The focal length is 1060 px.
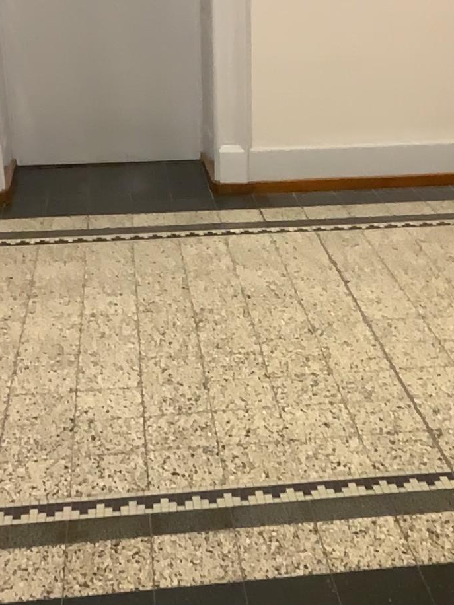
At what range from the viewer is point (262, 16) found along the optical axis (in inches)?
193

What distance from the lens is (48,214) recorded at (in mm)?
4891

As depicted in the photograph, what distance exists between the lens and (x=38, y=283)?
4088mm

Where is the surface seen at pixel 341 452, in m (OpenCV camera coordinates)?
(0.31, 0.41, 2.88)

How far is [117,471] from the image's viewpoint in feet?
9.21

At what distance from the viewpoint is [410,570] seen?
2376 millimetres

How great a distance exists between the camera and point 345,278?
4081 mm

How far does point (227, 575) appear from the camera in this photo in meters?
2.38

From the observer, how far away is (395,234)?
4.60 m

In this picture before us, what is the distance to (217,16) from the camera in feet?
16.0

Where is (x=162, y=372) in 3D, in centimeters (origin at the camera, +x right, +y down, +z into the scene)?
(-20, 22, 335)
